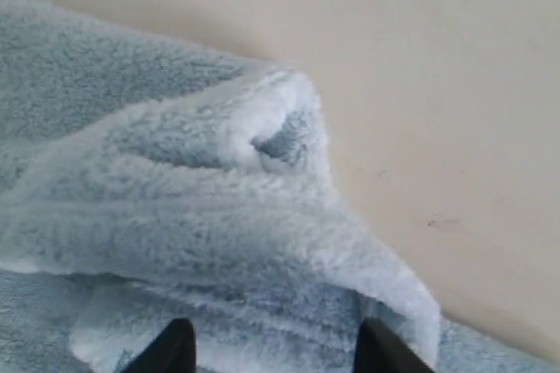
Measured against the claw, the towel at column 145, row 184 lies left.
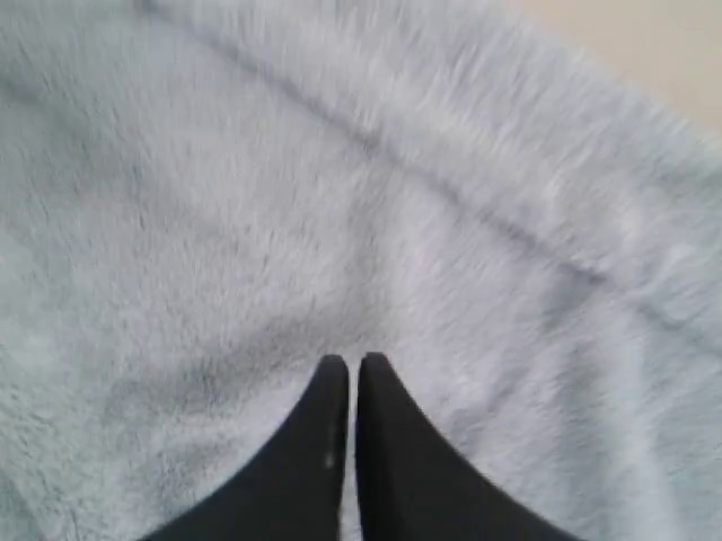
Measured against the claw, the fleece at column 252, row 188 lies left.
